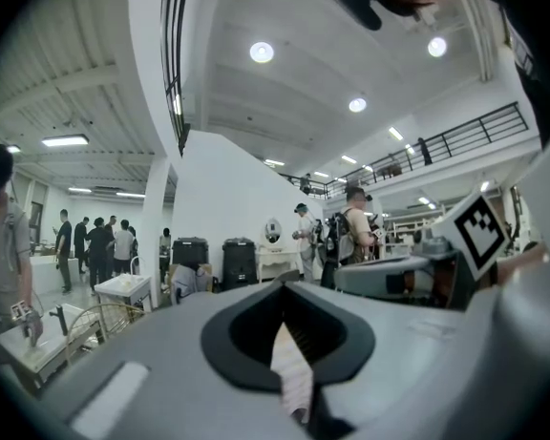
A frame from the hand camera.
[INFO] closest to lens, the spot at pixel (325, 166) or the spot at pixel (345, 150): The spot at pixel (345, 150)
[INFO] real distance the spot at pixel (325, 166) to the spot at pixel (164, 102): 9.12 meters
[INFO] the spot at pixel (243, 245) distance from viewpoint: 2.49 meters
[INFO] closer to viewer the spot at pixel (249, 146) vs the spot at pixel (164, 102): The spot at pixel (164, 102)
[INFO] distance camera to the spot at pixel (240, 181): 3.43 meters
